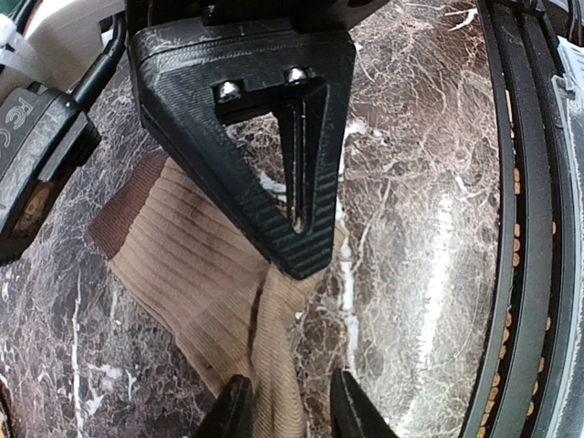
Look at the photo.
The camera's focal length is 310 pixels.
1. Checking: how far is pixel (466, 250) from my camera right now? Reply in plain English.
Pixel (466, 250) appears at a camera distance of 5.7 inches.
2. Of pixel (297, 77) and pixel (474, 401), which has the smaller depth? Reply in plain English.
Comparing pixel (297, 77) with pixel (474, 401), the nearer to the camera is pixel (297, 77).
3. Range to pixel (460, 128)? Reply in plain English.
The photo places pixel (460, 128) at a depth of 6.6 inches.
